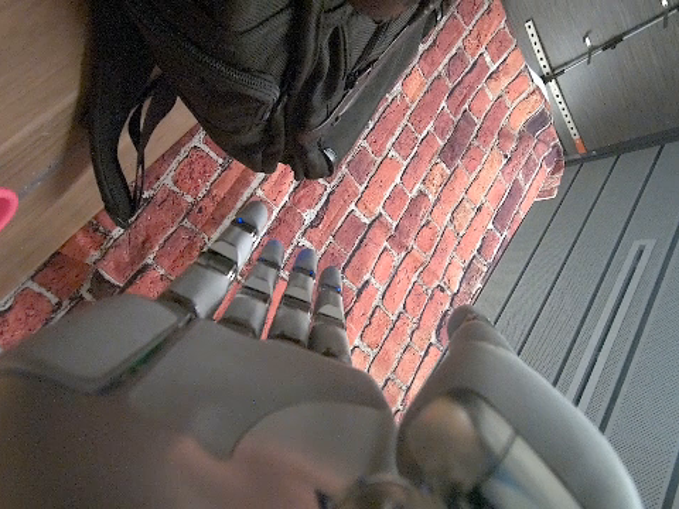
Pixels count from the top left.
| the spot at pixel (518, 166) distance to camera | 1070 millimetres |
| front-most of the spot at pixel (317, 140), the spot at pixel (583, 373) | the spot at pixel (317, 140) |
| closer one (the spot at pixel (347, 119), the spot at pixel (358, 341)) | the spot at pixel (347, 119) |
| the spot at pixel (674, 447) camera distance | 1024 millimetres |
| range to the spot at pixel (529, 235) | 2034 millimetres |
